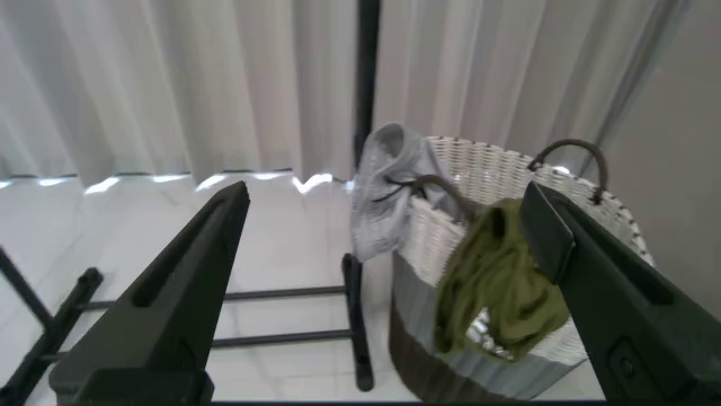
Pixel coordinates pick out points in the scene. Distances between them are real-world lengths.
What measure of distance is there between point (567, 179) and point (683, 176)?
617 mm

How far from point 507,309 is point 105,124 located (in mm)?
1497

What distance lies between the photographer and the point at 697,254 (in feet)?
3.13

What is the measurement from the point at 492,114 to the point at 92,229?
1.47 metres

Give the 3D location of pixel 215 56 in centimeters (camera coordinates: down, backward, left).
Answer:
(-49.6, -123.0, 47.8)

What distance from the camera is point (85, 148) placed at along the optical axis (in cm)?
133.5

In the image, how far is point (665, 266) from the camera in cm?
103.3

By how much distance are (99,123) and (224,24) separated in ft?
2.04

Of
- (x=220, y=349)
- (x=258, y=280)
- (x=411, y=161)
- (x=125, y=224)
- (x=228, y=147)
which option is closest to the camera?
(x=411, y=161)

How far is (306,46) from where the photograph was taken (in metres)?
1.20

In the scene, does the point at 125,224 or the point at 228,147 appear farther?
the point at 228,147

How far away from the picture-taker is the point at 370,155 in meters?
0.58

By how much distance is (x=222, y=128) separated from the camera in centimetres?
138.9

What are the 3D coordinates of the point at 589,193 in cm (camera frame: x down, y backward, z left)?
(-1.8, -65.1, -42.1)

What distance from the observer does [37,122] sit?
1.30 metres

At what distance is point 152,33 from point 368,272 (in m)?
1.00

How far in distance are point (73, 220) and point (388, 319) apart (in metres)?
1.09

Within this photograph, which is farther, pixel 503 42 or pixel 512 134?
pixel 512 134

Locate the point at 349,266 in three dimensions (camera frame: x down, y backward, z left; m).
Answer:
(0.185, -1.063, 0.020)

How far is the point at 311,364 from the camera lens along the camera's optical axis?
83.5 centimetres

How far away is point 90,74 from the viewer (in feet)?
4.05

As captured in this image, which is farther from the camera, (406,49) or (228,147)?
(228,147)

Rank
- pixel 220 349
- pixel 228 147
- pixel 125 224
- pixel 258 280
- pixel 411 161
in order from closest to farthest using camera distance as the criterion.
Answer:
pixel 411 161 < pixel 220 349 < pixel 258 280 < pixel 125 224 < pixel 228 147
